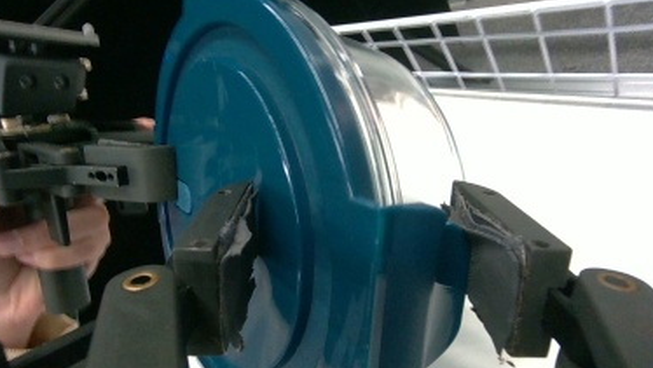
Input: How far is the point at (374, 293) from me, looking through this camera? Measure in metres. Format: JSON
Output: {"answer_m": 0.070}
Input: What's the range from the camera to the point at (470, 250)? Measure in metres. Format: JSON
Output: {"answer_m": 0.083}
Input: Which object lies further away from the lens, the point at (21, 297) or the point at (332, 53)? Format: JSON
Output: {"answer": "point at (21, 297)"}
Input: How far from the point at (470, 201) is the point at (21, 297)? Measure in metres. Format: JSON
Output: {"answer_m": 0.275}
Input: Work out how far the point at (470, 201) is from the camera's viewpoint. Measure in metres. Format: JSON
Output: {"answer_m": 0.088}
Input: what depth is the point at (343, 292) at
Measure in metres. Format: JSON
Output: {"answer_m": 0.077}
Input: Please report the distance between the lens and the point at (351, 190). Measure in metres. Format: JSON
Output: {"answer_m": 0.072}
